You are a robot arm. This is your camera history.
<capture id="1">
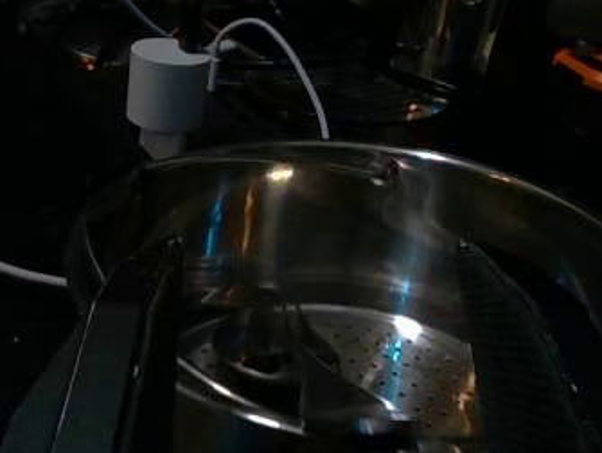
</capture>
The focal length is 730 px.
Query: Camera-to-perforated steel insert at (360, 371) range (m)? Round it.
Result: 0.24 m
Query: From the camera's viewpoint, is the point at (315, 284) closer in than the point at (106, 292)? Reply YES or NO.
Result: NO
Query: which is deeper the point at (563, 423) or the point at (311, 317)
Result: The point at (311, 317)
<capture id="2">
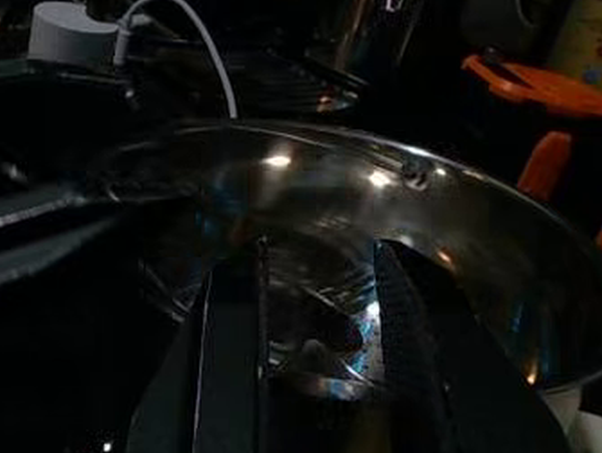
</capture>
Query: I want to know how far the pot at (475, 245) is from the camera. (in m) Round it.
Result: 0.24 m
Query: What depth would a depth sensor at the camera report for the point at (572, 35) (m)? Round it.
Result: 0.47 m
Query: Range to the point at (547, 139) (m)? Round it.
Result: 0.39 m
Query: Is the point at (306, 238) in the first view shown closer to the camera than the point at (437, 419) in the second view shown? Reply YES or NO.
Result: NO
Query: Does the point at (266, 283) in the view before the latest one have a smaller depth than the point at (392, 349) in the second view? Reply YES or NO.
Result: NO
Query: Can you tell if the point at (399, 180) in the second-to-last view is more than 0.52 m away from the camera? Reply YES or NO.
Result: NO
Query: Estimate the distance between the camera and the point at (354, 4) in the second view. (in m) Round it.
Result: 0.44 m
